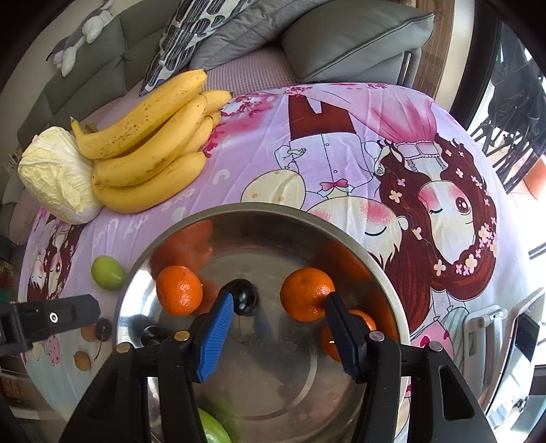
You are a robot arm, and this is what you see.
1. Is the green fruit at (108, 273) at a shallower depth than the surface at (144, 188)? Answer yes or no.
yes
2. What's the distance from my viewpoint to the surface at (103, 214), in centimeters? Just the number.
22.8
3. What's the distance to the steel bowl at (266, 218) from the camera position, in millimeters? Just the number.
157
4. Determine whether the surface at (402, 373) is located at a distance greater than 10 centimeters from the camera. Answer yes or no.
no
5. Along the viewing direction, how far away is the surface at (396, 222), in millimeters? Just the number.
161
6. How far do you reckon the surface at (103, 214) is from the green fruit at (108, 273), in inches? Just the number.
4.8
